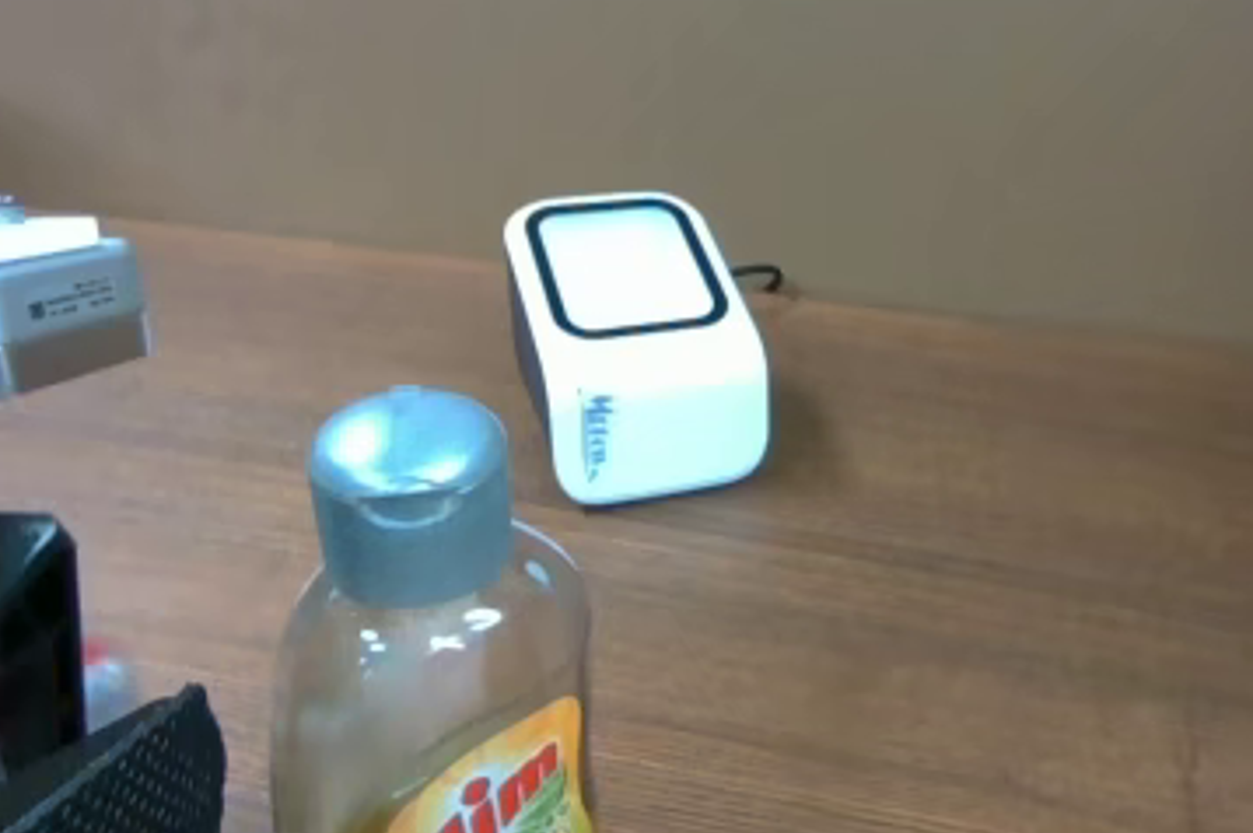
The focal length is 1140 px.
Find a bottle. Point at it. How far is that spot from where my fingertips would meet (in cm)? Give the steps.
Where the fingertips would meet: at (766, 758), depth ≈ 9.5 cm
Bottle: at (435, 792), depth ≈ 19.0 cm
Ahead = object depth - fingertip depth = 19.0 - 9.5 = 9.5 cm
Right of the fingertips ≈ -5.6 cm
Down from the fingertips ≈ 4.1 cm
Straight-line distance = √(ahead² + right² + down²) = √(9.5² + (-5.6)² + 4.1²) = 11.8 cm
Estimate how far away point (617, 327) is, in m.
0.451
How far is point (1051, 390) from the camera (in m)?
0.556
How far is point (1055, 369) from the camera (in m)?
0.579
